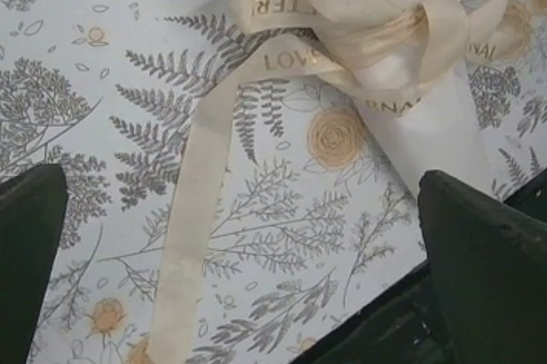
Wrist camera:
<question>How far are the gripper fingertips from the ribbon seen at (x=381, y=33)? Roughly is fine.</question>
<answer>20 cm</answer>
